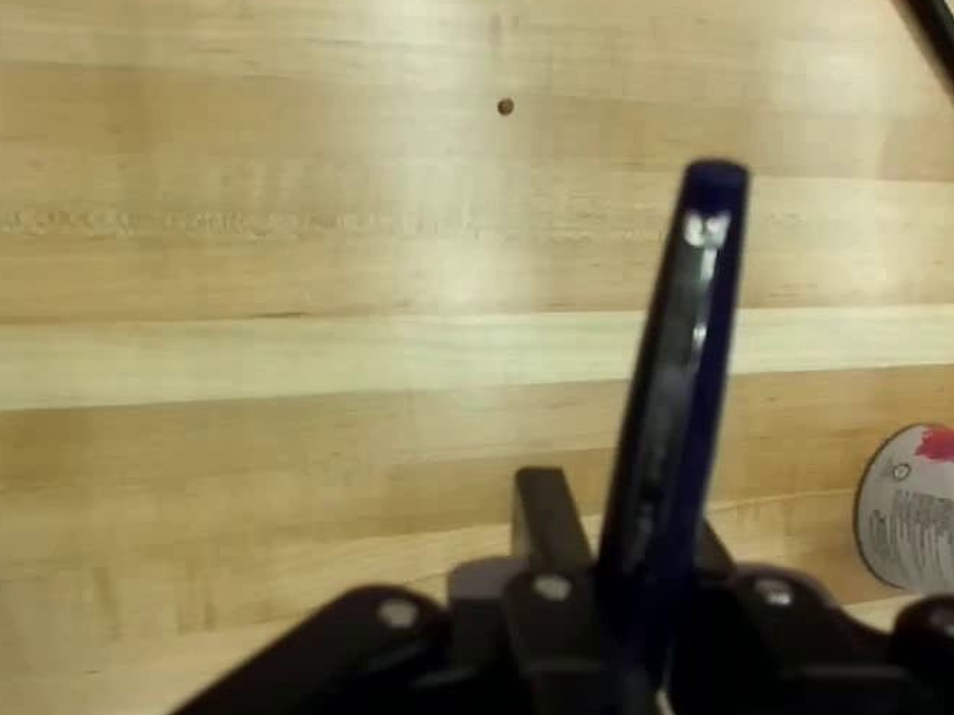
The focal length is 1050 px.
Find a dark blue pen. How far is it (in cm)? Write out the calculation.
Pixel: (675, 358)
Edge pixels: (626, 406), (718, 422)
Size in pixels = √((718 − 626)² + (422 − 406)²) = 93 px
Physical size ≈ 1.1 cm
Distance = focal length × physical size / size in pixels = 1050 × 1.1 / 93 = 12.4 cm
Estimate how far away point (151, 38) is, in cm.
32.6
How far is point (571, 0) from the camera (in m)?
0.376
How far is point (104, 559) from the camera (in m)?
0.342
